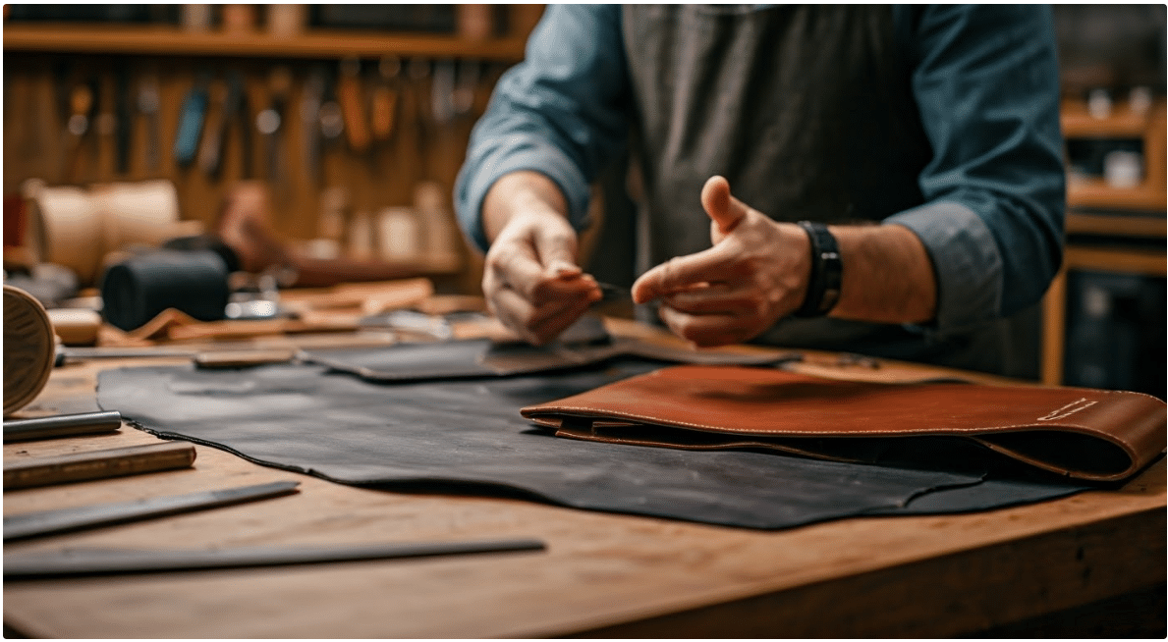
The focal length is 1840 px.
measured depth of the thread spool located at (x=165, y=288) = 1537 mm
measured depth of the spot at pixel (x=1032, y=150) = 1371 mm
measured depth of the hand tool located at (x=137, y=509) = 914 mm
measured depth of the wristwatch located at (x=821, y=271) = 1234 mm
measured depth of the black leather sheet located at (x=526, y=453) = 1035 mm
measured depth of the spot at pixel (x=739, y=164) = 1573 mm
